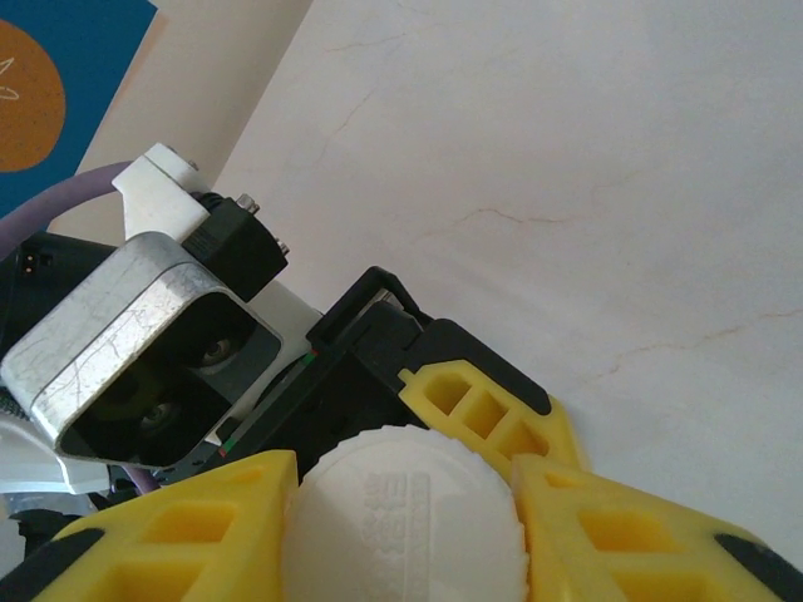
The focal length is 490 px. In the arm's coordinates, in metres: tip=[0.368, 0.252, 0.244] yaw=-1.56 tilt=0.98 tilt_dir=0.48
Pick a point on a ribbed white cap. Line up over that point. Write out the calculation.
Ribbed white cap: at (402, 514)
Going straight down, the gripper lands at: (406, 477)
Offset right in the image ≈ 0.006 m
Offset up in the image ≈ -0.006 m
Image right, in the arm's axes = (cos(yaw), sin(yaw)) = (cos(-1.56), sin(-1.56)) = (0.011, -1.000)
Image up, in the arm's axes = (-sin(yaw), cos(yaw)) = (1.000, 0.011)
Move = offset right * image right + offset up * image up = 0.006 * (0.011, -1.000) + (-0.006) * (1.000, 0.011) = (-0.006, -0.006) m
Target = tip + move = (0.368, 0.252) + (-0.006, -0.006) = (0.362, 0.246) m
Length of the move = sqrt((-0.006)^2 + (-0.006)^2) = 0.008 m
Already lined up (within 0.02 m)? 0.008 < 0.02, so yes
